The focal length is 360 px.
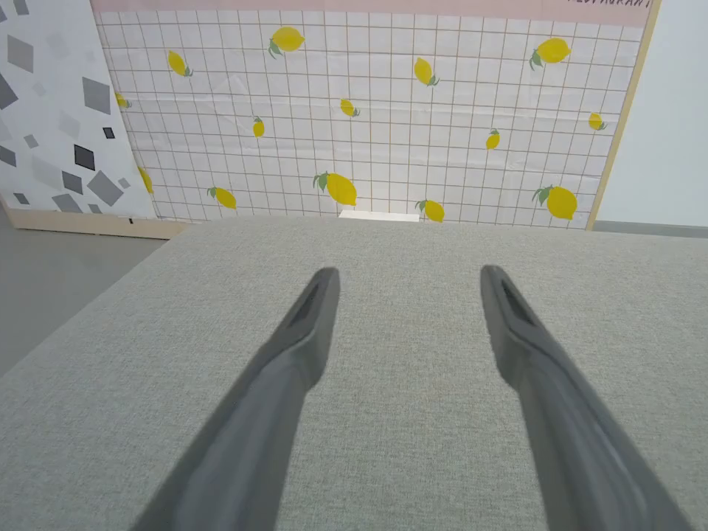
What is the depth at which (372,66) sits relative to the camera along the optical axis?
2.646 feet

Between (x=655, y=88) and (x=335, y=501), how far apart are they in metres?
1.196

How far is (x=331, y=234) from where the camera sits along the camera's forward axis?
1.458ft

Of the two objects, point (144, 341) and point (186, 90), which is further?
point (186, 90)

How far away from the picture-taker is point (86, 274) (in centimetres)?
106.8

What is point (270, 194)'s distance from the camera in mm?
1033

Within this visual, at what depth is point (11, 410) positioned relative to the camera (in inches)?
10.61

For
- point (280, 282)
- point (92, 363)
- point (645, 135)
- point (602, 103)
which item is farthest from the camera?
point (645, 135)

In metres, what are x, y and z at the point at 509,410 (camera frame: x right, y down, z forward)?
(0.098, 0.092, 0.222)

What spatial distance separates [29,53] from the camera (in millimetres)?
929

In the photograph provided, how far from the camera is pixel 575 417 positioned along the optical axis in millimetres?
69

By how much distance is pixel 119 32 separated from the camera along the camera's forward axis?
0.865 m

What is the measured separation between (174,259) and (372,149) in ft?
2.001

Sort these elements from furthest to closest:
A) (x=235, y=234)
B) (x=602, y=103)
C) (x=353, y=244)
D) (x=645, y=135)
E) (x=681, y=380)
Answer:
(x=645, y=135) > (x=602, y=103) > (x=235, y=234) > (x=353, y=244) > (x=681, y=380)

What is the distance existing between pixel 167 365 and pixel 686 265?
1.653 feet

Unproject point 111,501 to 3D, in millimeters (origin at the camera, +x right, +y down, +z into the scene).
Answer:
(-131, 128, 207)

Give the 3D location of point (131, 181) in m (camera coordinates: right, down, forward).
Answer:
(-0.635, -0.242, 1.088)

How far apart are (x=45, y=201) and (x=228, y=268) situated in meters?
1.164

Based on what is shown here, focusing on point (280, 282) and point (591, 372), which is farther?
point (280, 282)

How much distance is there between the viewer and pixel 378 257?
387mm

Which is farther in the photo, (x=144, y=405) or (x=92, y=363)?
(x=92, y=363)

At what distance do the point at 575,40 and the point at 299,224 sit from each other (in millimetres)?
723

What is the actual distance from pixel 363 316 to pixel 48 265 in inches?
47.30
